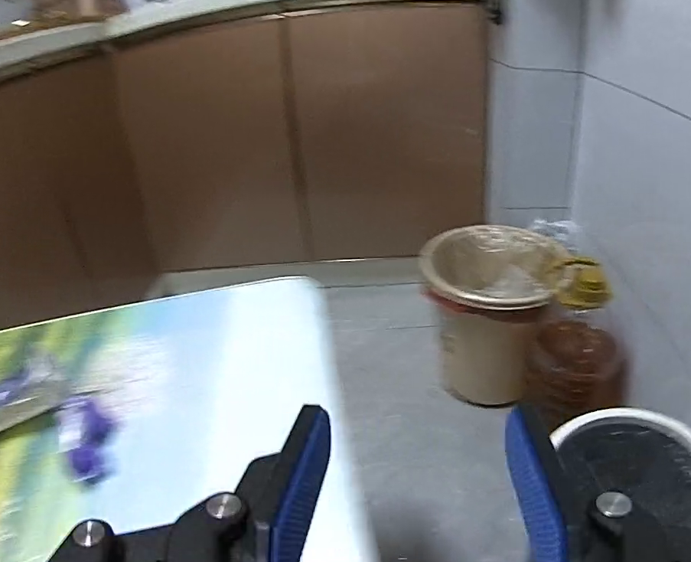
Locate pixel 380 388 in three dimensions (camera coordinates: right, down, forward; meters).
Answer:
(0.070, 0.221, 0.952)

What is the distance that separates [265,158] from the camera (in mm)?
1094

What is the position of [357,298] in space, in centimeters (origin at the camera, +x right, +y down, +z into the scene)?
(3.2, 4.7, 123.0)

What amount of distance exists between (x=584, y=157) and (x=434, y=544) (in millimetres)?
748

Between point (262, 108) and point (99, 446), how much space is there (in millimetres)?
892

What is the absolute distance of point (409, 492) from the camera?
0.73 metres

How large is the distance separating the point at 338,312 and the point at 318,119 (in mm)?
477

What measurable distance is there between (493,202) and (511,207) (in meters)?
0.11

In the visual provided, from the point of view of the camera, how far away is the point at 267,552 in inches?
2.73

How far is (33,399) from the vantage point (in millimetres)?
321

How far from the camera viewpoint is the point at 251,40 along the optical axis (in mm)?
945

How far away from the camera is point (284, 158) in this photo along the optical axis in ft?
3.57

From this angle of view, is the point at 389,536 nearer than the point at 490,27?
Yes

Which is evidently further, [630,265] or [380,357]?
[380,357]

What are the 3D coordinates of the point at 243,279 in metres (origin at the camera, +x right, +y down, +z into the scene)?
(-0.282, -0.006, 1.280)

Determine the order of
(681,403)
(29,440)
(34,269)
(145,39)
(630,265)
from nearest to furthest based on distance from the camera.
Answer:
(29,440)
(681,403)
(630,265)
(34,269)
(145,39)

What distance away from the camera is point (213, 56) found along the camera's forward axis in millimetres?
967

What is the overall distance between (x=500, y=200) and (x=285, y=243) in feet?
1.81

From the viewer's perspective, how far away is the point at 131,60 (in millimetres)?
976

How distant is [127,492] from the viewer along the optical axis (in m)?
0.27

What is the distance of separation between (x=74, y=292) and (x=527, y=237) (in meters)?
0.94

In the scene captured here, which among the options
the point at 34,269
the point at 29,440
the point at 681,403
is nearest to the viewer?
the point at 29,440

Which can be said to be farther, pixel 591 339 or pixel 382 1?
pixel 382 1
